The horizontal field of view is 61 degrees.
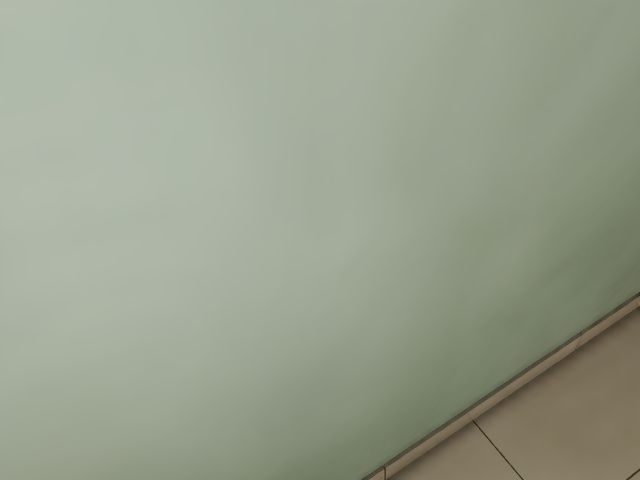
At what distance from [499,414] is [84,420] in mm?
1031

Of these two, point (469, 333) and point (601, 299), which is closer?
point (469, 333)

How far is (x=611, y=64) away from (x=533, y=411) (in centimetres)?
91.1

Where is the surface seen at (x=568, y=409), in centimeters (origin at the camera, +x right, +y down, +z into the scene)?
(59.2, 40.4, 128.5)

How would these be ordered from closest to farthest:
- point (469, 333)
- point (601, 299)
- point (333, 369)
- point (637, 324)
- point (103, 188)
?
point (103, 188) → point (333, 369) → point (469, 333) → point (601, 299) → point (637, 324)

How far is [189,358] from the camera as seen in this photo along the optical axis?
565mm

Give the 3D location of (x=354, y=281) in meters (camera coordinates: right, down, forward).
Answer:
(0.041, 0.049, 0.641)

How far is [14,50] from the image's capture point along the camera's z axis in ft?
0.992

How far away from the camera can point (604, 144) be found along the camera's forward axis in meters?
0.762

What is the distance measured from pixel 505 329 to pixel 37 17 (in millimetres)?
942

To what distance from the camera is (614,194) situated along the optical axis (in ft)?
2.943

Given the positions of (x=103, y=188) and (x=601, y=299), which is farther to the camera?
(x=601, y=299)

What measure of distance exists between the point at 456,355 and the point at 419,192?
48.5 cm

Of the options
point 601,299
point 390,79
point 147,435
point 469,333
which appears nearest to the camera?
point 390,79

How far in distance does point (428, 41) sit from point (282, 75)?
0.142 m

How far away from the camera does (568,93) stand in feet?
2.067

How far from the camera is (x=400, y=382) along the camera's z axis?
0.919 meters

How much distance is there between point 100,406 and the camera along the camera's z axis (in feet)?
1.764

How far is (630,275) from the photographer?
4.124 ft

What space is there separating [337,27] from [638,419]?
1259 mm

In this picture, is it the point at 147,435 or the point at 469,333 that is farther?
the point at 469,333

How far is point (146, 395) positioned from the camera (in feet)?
1.858

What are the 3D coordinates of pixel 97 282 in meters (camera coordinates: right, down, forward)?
(-0.180, 0.034, 0.437)
